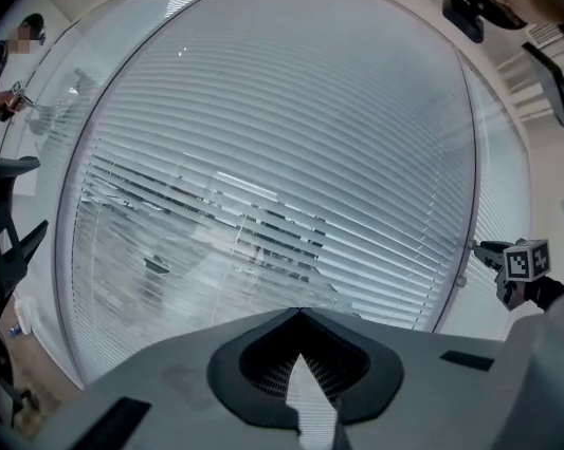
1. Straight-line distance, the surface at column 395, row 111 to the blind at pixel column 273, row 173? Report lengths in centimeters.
32.6 cm
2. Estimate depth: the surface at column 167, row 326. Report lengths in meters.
0.245 m
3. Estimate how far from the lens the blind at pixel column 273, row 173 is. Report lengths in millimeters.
270 mm
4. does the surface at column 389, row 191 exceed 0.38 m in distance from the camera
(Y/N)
N
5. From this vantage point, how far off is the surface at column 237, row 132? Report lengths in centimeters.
26.5 cm
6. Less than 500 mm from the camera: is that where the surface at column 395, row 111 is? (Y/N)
Y
